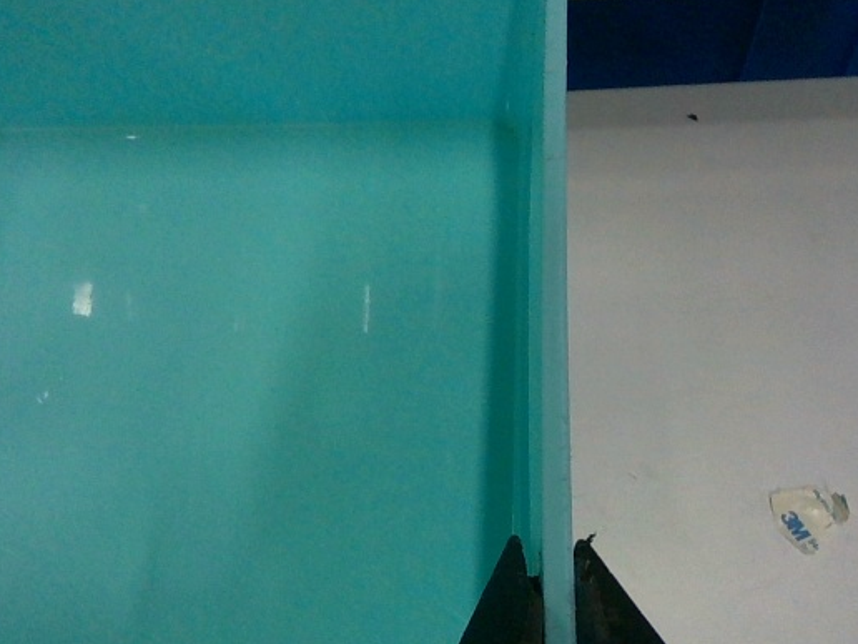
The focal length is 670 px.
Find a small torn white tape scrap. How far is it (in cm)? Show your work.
Pixel: (807, 516)
Edges: (788, 488), (829, 531)
Apparent span = √((829 − 788)² + (531 − 488)²) = 59 px
Physical span ≈ 2.2 cm
Distance from the camera = focal length × physical span / apparent span = 670 × 2.2 / 59 = 25.0 cm
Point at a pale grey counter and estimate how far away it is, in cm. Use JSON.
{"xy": [774, 290], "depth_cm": 31.6}
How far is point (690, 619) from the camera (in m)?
0.247
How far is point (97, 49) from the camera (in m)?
0.213
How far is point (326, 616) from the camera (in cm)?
18.3
